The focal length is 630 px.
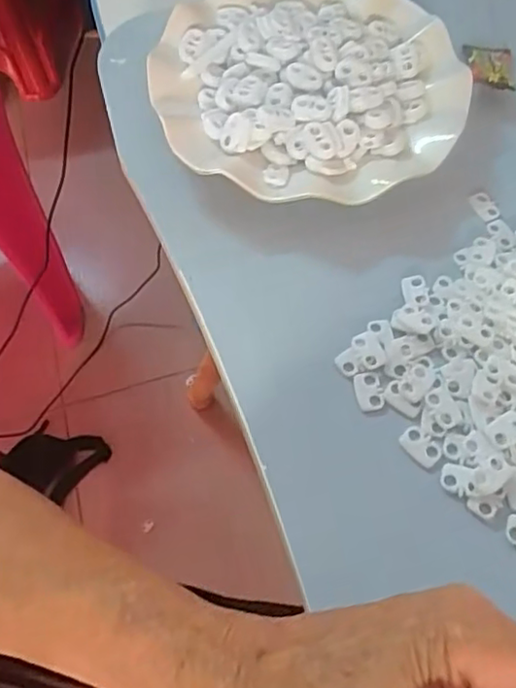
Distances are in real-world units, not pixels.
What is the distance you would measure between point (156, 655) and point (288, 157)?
0.232 m

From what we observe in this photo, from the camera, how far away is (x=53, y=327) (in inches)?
45.23

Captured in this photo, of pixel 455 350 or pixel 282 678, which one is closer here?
pixel 282 678

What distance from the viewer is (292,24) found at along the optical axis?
34.6cm

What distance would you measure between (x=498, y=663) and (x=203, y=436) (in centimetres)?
89.2

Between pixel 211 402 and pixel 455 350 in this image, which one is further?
pixel 211 402

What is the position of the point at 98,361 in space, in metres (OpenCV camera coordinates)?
(-0.276, 0.028, 1.124)

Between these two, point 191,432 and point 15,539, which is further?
point 191,432

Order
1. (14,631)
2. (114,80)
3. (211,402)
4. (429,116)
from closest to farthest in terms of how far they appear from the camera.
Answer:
(14,631)
(429,116)
(114,80)
(211,402)

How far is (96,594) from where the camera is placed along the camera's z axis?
0.237 m

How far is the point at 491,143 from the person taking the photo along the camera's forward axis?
0.351m

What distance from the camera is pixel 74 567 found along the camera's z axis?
0.251m

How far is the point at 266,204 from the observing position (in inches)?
12.60

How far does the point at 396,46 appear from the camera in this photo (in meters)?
0.353

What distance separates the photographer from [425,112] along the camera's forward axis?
343 millimetres

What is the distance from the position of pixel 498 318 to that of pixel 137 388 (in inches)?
34.02

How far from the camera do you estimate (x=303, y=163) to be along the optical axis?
32.7cm

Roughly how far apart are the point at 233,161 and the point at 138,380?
81.2 cm

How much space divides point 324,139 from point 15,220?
699mm

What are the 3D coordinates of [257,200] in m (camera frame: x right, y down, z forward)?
(-0.001, -0.074, 0.318)

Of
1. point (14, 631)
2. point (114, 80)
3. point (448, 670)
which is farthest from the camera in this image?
point (114, 80)

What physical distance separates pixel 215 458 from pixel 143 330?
10.38 inches

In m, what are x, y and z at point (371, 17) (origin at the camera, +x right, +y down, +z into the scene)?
(0.070, -0.202, 0.366)
